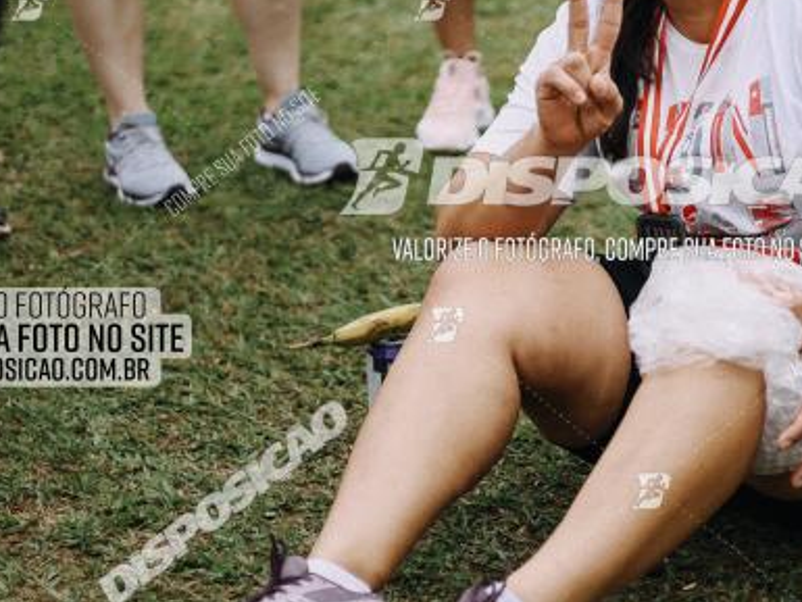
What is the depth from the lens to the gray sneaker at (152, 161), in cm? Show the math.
Edges: (119, 120), (167, 205)
True span across the line of sight ~ 20.8 cm
Span in the image = sqrt((167 - 119)**2 + (205 - 120)**2) = 98 px
Focal length ~ 1590 px
Distance from the camera = focal length * true span / span in the image = 1590 * 20.8 / 98 = 337.5 cm
